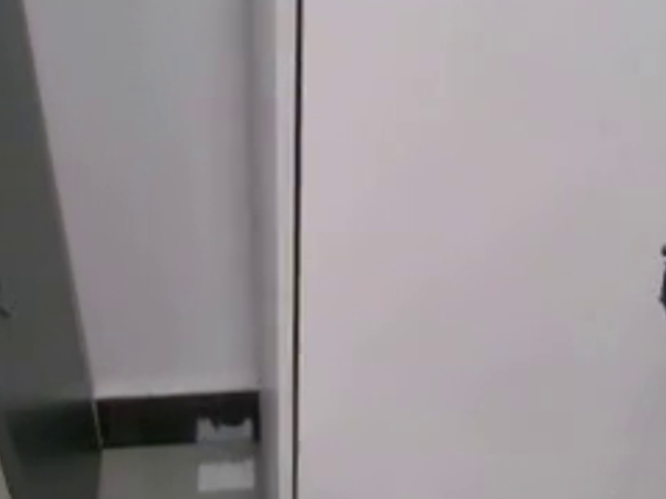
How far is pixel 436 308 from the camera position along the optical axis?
1.810 feet

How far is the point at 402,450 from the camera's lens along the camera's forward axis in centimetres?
62.5

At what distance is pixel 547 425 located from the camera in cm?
63.4

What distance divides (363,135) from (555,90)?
97 millimetres

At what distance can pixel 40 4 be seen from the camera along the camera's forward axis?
0.64 metres

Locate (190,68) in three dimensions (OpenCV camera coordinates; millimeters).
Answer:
(-108, -135, 685)

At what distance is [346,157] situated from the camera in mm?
482

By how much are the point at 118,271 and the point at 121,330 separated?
0.237 ft

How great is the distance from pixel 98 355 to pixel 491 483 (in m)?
0.40

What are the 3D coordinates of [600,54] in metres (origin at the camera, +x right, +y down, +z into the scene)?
(0.128, -0.094, 0.458)

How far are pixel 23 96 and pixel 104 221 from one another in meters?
0.16

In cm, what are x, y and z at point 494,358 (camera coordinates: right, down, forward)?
(10.1, 6.9, 58.4)

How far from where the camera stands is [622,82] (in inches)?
18.44

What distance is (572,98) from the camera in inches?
18.56

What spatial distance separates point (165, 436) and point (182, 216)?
258 mm

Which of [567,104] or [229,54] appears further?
[229,54]

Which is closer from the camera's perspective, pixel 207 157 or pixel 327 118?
pixel 327 118

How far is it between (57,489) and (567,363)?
0.39 meters

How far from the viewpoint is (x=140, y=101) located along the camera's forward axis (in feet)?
2.28

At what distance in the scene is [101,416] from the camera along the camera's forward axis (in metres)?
0.87
